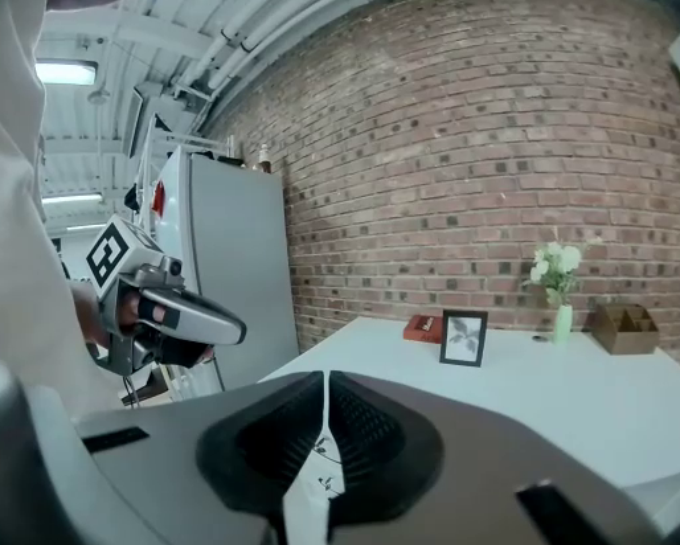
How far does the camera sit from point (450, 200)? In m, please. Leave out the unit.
0.674
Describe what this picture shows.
A wide-angle view over a gripper's dark jaws shows a white table with a few items on it against a brick wall, while a person on the left holds another gripper device near a tall grey fridge-like cabinet.
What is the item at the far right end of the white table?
A brown box with compartments
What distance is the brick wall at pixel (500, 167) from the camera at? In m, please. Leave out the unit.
0.556
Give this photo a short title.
Gripper view of a room
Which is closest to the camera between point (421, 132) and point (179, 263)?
point (179, 263)
